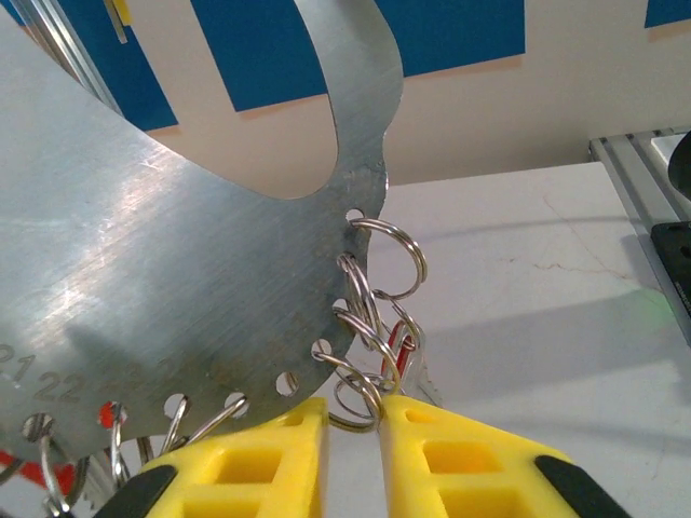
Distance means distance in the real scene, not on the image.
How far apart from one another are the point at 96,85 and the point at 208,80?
0.197m

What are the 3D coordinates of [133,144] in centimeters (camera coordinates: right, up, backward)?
(-3.6, 1.9, -7.2)

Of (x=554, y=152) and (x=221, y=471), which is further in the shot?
(x=554, y=152)

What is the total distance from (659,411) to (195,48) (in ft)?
2.219

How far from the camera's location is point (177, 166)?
7.4cm

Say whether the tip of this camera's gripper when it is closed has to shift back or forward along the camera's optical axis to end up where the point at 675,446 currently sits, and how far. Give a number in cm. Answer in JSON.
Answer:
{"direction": "forward", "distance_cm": 15.5}

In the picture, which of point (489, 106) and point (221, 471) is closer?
point (221, 471)

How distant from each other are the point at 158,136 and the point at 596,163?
66.7 centimetres

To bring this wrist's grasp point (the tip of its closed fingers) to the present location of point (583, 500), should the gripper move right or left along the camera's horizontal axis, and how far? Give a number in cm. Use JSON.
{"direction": "right", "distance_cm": 2.9}

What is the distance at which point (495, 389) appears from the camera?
308mm

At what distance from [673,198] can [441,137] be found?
29.0 centimetres

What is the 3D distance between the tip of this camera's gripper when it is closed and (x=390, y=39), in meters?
0.086

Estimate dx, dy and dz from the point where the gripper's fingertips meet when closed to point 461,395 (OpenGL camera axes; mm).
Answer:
(83, -66, -217)

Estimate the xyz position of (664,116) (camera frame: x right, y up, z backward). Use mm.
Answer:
(397, 178, -524)

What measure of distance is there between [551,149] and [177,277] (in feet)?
2.019

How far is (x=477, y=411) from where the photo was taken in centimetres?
29.7

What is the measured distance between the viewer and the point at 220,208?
76 mm

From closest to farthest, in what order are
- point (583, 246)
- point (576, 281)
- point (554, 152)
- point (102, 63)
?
point (576, 281), point (583, 246), point (554, 152), point (102, 63)

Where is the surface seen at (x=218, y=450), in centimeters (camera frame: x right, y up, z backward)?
(-2.1, -3.1, -6.9)

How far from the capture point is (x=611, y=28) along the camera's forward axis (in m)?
0.483

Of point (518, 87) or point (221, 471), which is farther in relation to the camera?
point (518, 87)

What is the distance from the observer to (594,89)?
20.63 inches

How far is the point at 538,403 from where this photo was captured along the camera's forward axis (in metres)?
0.291

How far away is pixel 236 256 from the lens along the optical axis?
3.01 inches

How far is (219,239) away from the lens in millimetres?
76

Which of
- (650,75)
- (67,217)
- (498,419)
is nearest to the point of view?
(67,217)

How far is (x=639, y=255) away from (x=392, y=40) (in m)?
0.374
